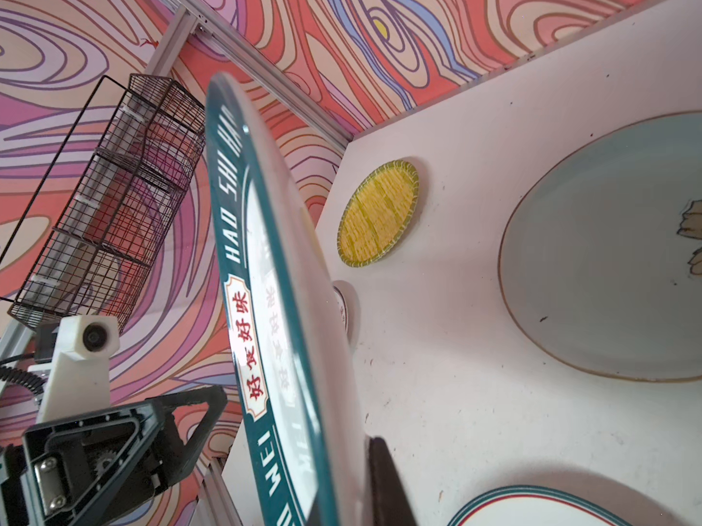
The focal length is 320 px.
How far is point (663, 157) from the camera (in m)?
0.266
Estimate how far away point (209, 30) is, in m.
0.605
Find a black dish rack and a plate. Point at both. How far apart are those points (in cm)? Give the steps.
Black dish rack: at (90, 269), depth ≈ 51.6 cm
Plate: at (666, 259), depth ≈ 24.0 cm
Difference in the image plane ≈ 65.4 cm
Depth difference = 51.6 − 24.0 = 27.6 cm
Straight-line distance = √(difference in the image plane² + depth difference²) = √(65.4² + 27.6²) = 71.0 cm
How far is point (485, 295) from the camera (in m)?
0.345
